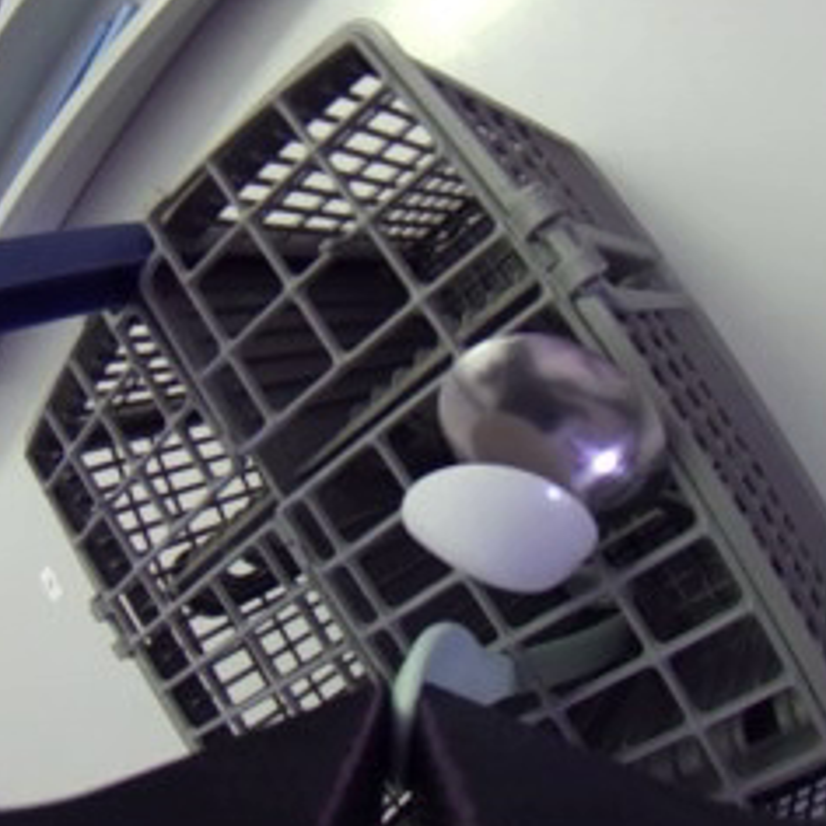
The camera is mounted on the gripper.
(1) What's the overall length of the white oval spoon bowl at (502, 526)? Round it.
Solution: 1 inch
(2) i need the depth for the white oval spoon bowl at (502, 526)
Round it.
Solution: 4 inches
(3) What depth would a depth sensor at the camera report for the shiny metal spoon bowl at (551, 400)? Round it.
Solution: 4 inches
